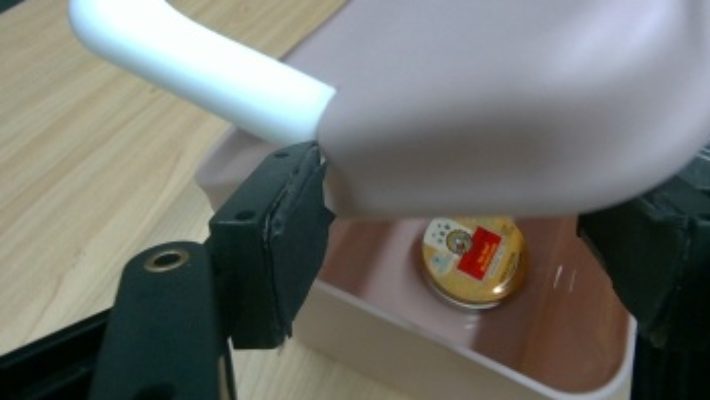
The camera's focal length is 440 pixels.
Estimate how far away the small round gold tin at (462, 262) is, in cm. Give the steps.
Real span ~ 6.8 cm
Endpoints: (424, 262), (526, 262)
Apparent span = 526 - 424 = 102 px
Depth = focal length * real span / apparent span = 440 * 6.8 / 102 = 29.3 cm
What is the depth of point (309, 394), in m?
0.252
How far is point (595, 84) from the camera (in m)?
0.074
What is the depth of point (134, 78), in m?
0.377
